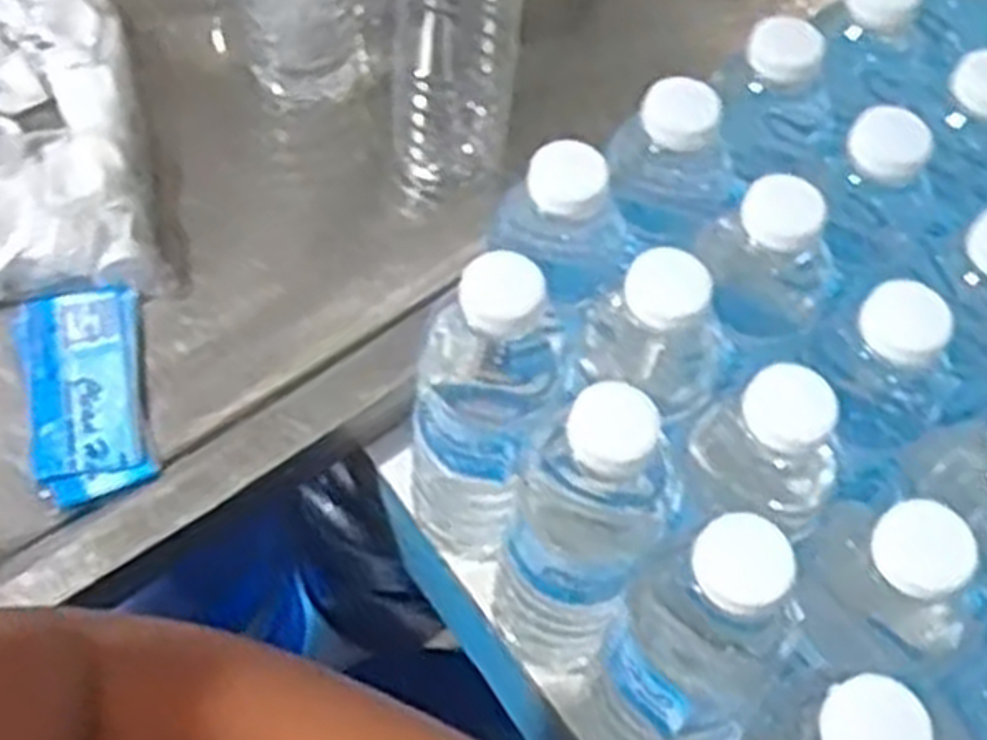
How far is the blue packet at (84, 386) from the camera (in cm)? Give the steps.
Endpoints: (70, 292), (98, 505)
Real size: about 10.5 cm
Apparent size = sqrt((98 - 70)^2 + (505 - 292)^2) = 215 px
Focal length: about 1230 px
Distance from the camera = focal length * real size / apparent size = 1230 * 10.5 / 215 = 60.1 cm
